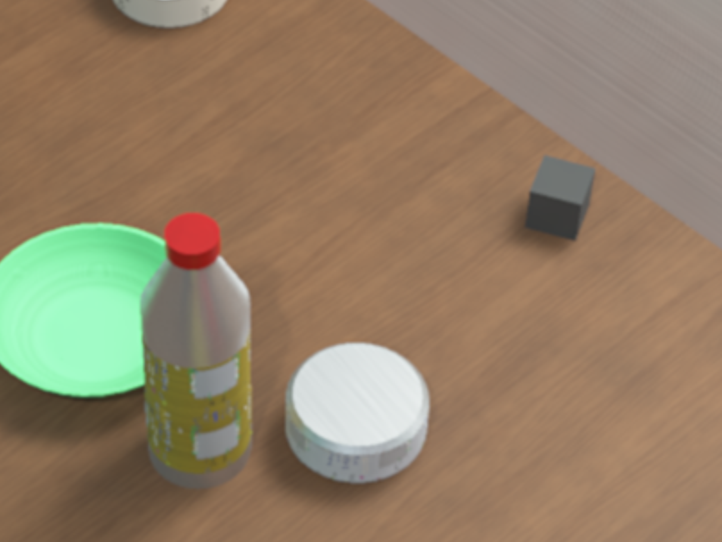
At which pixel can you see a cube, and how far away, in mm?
[560, 197], 1422 mm

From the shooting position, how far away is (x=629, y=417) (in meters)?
1.35

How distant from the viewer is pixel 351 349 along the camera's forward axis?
4.369ft

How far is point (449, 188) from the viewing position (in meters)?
1.47

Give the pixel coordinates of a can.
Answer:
(356,412)

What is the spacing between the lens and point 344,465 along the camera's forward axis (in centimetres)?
129.3

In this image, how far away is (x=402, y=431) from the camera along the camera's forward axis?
4.237 ft
